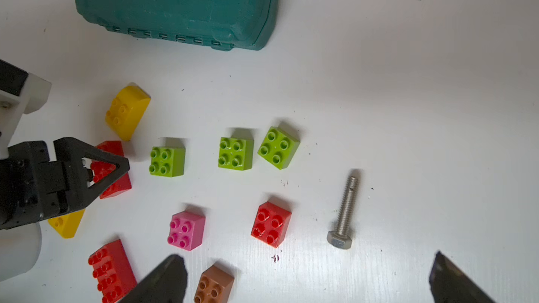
Q: The green case at [183, 6], left or right of the fingertips, and how much in metres?
A: 0.131 m to the left
Q: Is the gripper going to be short of the green case at [183, 6] even after moving 0.13 m in the direction it points? True or false?
A: true
